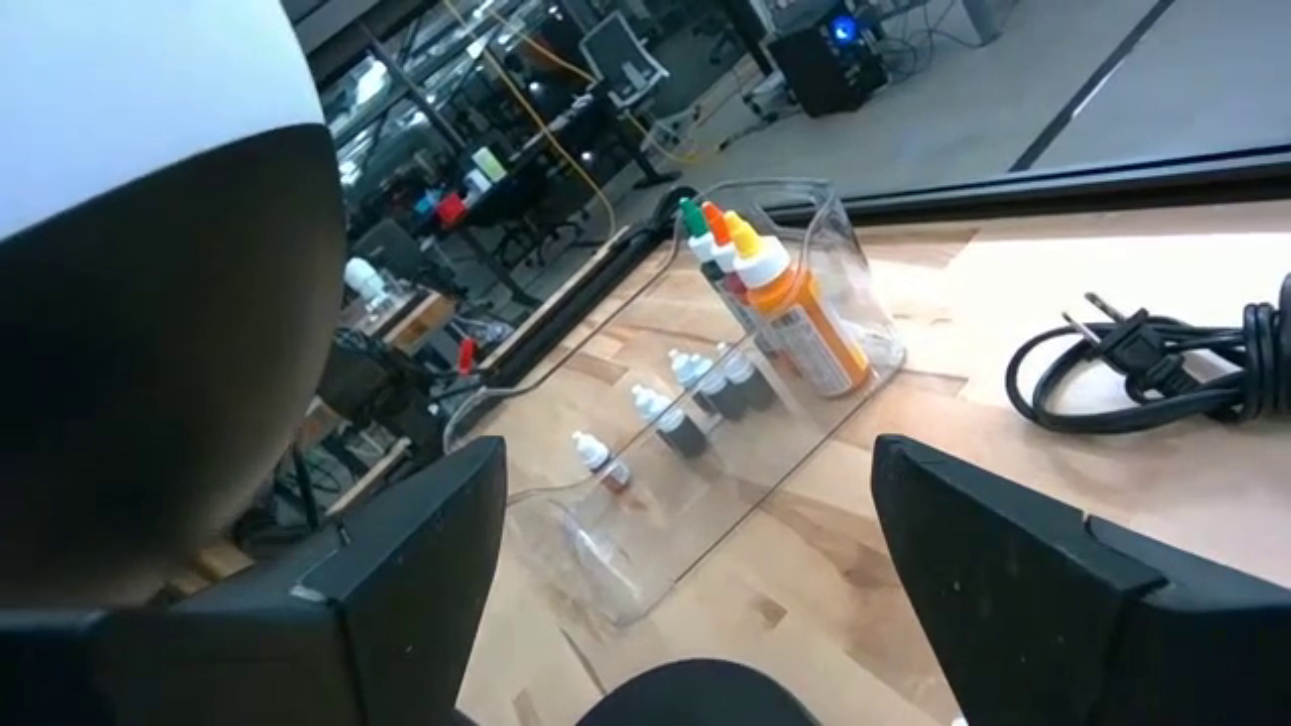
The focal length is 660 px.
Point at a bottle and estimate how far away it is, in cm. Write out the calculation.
Position in the image: (828, 355)
Edge pixels: (737, 224), (851, 390)
Size in the image = sqrt((851 - 737)**2 + (390 - 224)**2) = 201 px
True size ~ 11.3 cm
Distance = focal length * true size / size in the image = 660 * 11.3 / 201 = 37.1 cm
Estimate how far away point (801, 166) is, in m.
3.33
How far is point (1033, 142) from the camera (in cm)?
209.6
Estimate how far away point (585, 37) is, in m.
4.64
